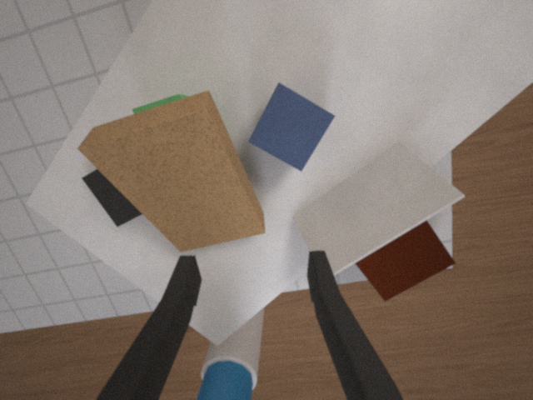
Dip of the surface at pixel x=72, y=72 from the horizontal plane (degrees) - 0 degrees
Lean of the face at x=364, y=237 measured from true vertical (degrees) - 35 degrees
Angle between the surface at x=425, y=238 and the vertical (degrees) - 90 degrees
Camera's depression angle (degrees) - 71 degrees
